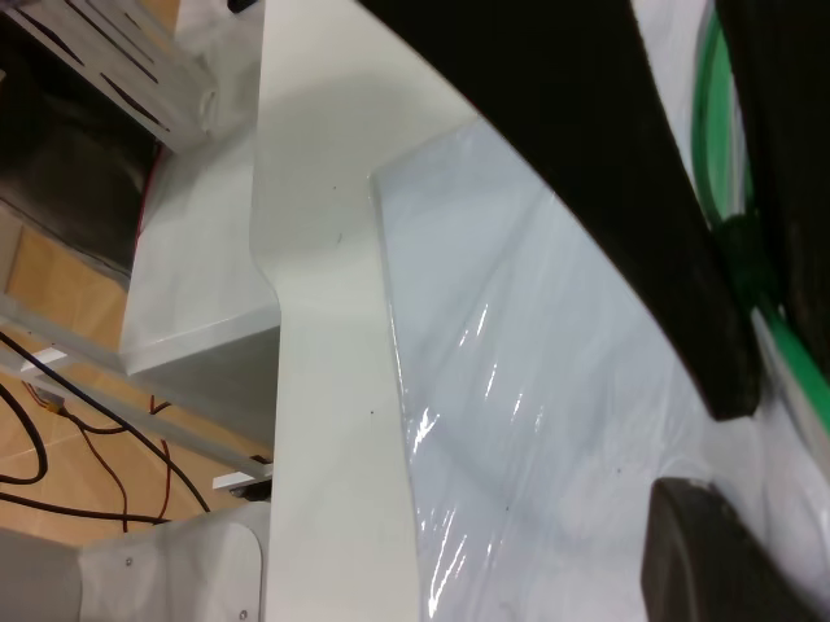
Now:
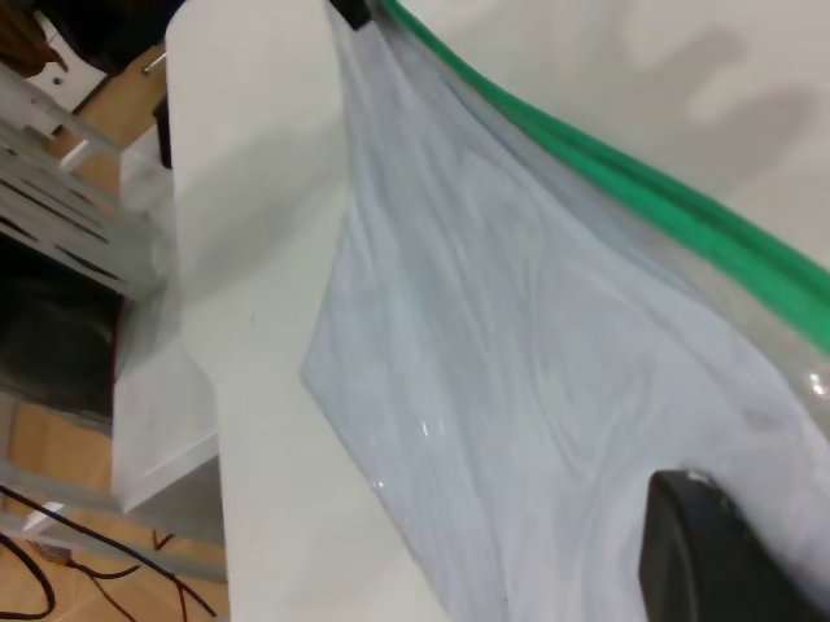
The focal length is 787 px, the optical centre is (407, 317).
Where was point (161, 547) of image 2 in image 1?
[156, 412]
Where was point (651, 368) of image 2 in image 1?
out of view
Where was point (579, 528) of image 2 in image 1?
out of view
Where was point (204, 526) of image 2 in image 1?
[205, 403]
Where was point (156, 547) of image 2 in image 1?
[151, 411]
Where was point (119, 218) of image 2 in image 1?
[172, 57]
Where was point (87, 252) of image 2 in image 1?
[133, 87]
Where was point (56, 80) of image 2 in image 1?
out of view
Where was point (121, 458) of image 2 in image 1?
[134, 317]
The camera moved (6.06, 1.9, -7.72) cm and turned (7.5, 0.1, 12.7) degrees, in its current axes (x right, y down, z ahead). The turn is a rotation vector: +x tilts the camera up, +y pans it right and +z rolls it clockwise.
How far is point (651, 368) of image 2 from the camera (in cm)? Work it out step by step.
Match in image 1: out of view, so can't triangulate
Estimated depth ≈ 27.7 cm
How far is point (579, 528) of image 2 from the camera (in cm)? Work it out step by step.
Match in image 1: out of view, so can't triangulate
Estimated depth ≈ 27.8 cm
